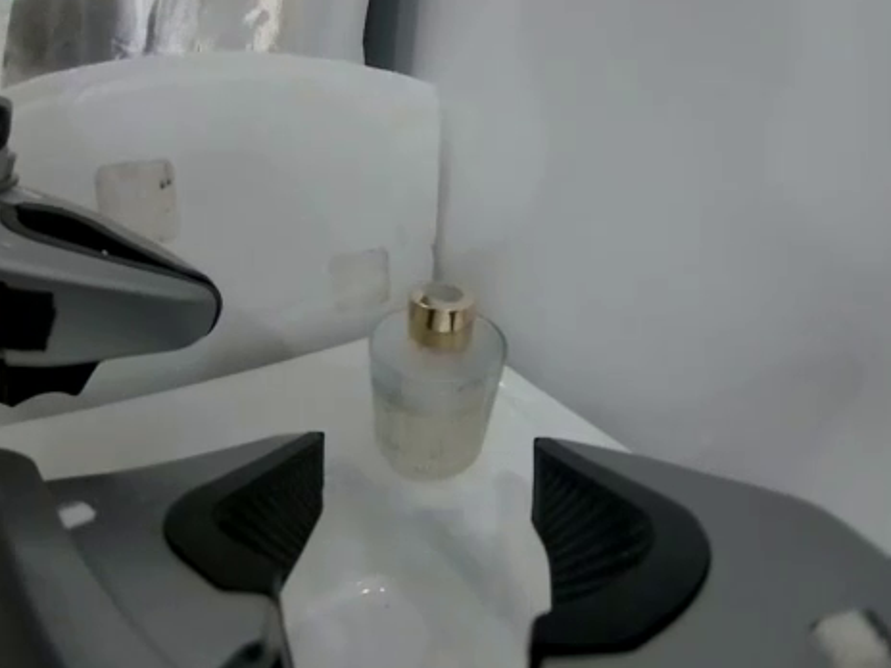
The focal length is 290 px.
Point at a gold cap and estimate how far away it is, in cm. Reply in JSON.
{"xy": [442, 310], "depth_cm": 11.5}
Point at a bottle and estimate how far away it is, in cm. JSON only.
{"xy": [436, 357], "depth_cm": 11.7}
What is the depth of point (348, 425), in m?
0.156
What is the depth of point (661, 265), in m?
0.135
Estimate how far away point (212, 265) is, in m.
0.180
